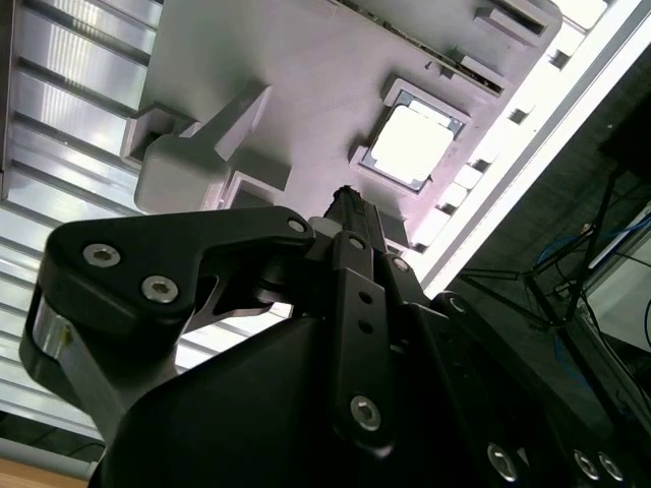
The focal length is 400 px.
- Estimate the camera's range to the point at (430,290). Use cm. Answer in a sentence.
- In this image, the depth of the point at (430,290) is roughly 34.8 cm.
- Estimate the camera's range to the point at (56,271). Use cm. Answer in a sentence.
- In this image, the depth of the point at (56,271) is roughly 7.1 cm.
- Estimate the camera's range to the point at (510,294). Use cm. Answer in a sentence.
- In this image, the depth of the point at (510,294) is roughly 132.5 cm.
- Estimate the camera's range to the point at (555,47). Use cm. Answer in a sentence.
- In this image, the depth of the point at (555,47) is roughly 24.7 cm.
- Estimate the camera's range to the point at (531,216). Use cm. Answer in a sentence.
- In this image, the depth of the point at (531,216) is roughly 123.5 cm.
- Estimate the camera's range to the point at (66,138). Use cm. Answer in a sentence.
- In this image, the depth of the point at (66,138) is roughly 29.2 cm.
